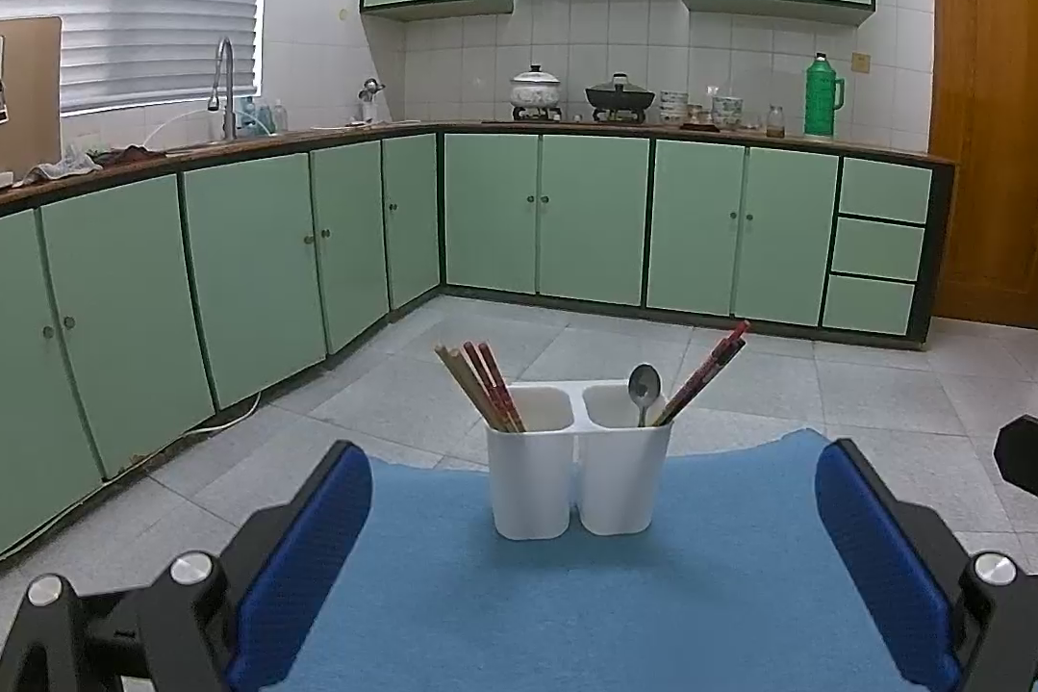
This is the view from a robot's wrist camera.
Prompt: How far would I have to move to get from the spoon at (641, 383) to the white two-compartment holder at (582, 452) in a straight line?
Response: 0.082 meters

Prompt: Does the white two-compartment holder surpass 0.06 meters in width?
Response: yes

